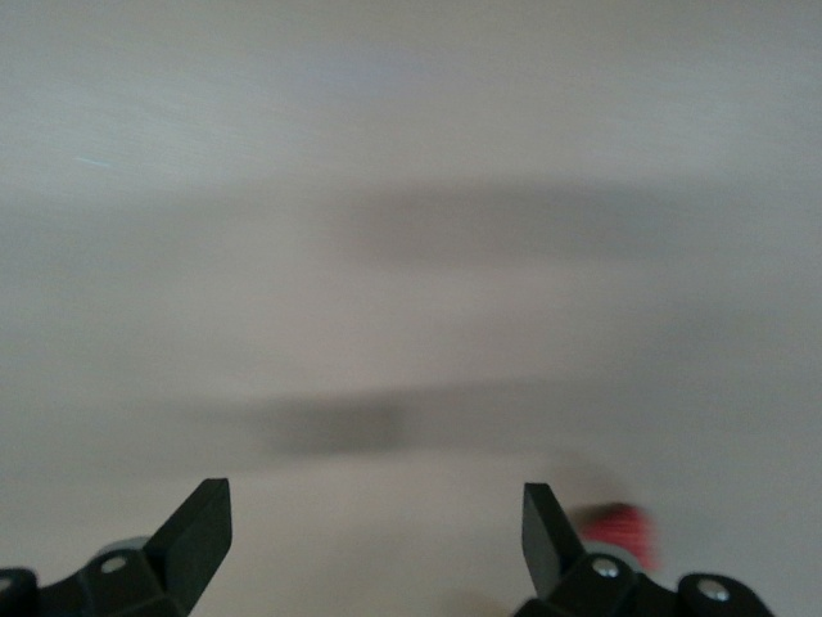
Input: Move the end effector until it points at the blurred strawberry at x=623, y=534 — how far in each direction, sideways and vertical? (Unit: centimeters)
Output: Right 10.3 cm / down 4.5 cm.
Input: Is the blurred strawberry at x=623, y=534 beyond where the jaws end up after a 2 cm advance along their pointing direction? (Y/N)
Output: Y.
